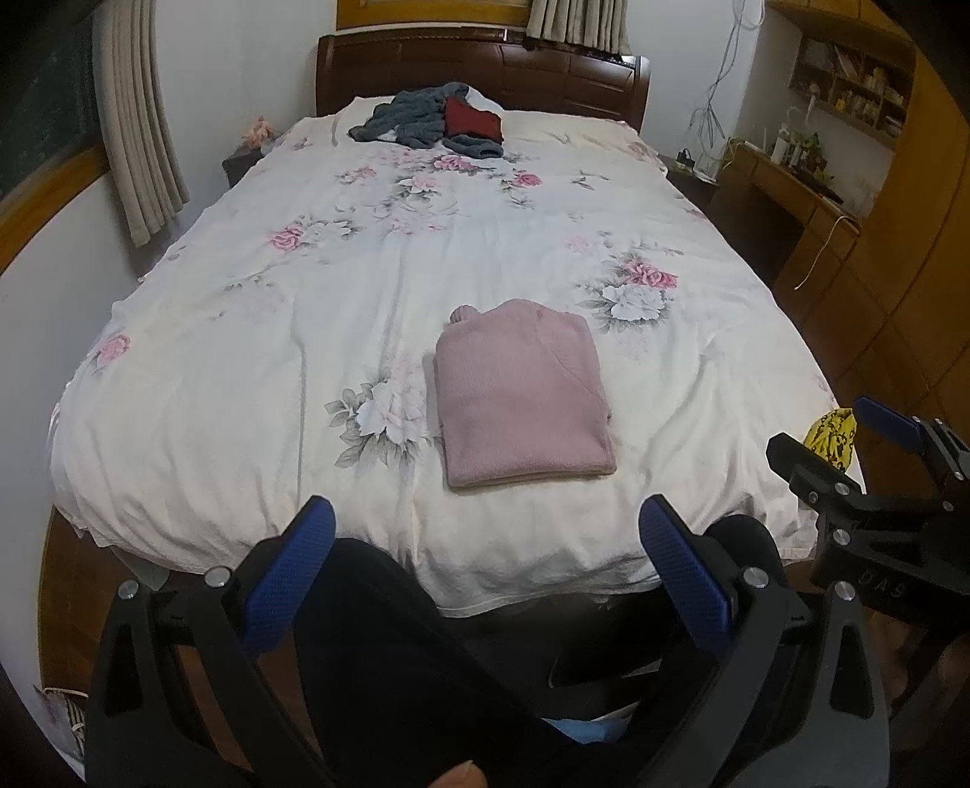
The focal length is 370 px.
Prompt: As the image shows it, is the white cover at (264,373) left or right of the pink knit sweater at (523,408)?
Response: left

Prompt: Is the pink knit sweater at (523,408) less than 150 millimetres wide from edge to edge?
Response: no

